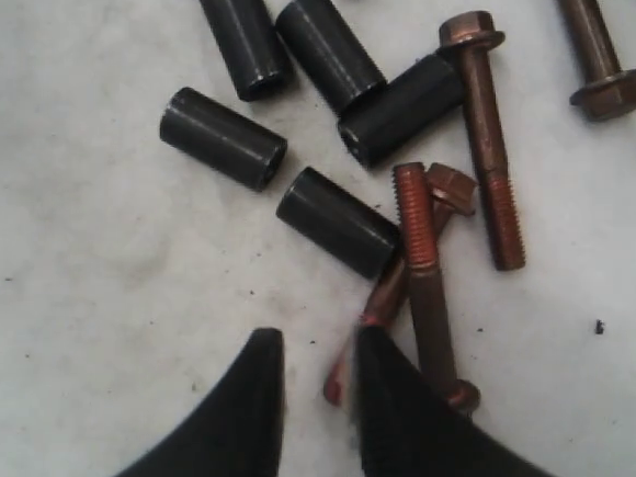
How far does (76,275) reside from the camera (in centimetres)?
16.3

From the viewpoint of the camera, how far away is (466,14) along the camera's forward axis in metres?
0.15

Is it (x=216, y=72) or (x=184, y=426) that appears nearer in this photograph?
(x=184, y=426)

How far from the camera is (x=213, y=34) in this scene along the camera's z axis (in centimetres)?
16.5

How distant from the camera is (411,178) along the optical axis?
0.14m

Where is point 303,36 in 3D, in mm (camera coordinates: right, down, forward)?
(-4, -57, 150)

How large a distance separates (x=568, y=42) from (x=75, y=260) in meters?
0.16

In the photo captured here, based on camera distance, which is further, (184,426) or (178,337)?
(178,337)

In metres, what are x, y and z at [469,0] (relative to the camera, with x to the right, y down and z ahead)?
(0.047, -0.073, 0.164)

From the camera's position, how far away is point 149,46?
0.17 meters

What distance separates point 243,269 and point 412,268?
0.167 feet

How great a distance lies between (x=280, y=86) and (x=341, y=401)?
9.4 cm

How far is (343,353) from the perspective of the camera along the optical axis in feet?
0.52

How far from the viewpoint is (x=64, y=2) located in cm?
16.6

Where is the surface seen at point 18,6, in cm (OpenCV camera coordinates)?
(-9.4, -7.3, 16.6)

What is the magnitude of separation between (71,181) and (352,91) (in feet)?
0.29

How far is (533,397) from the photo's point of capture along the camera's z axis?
0.16 metres

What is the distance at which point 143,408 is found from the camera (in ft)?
0.53

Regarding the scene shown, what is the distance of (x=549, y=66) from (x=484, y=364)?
92 mm

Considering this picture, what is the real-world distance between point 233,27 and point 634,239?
132mm

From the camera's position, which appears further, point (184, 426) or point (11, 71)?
point (11, 71)
